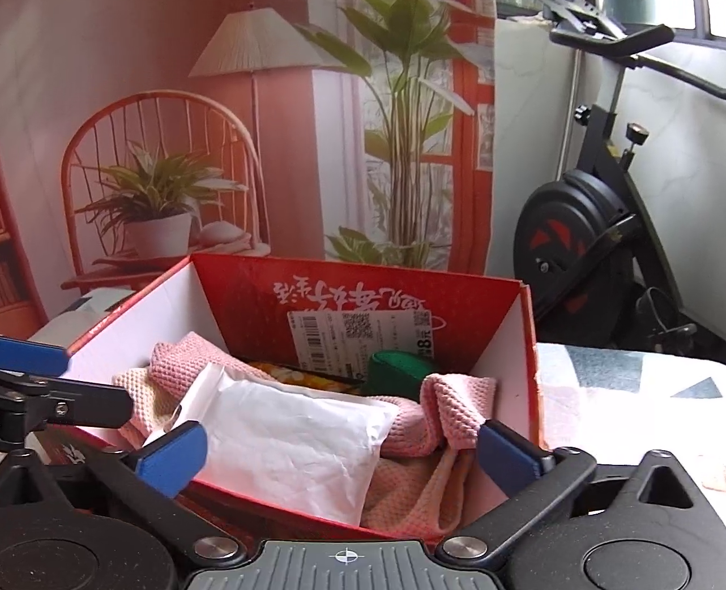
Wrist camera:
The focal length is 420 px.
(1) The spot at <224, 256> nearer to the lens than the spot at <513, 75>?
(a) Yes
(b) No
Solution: a
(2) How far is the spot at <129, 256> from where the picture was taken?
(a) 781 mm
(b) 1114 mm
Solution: a
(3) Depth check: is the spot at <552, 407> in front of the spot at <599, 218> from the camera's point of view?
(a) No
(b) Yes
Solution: b
